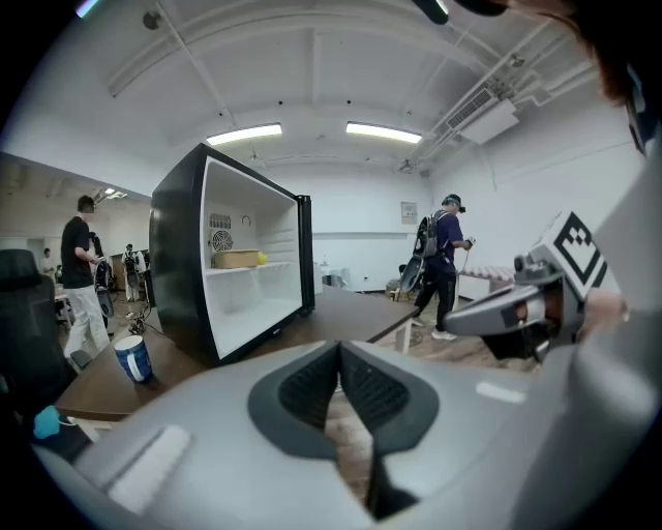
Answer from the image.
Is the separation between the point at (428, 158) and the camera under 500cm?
yes
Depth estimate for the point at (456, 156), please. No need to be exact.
2.59m
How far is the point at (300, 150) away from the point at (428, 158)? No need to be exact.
3.15m
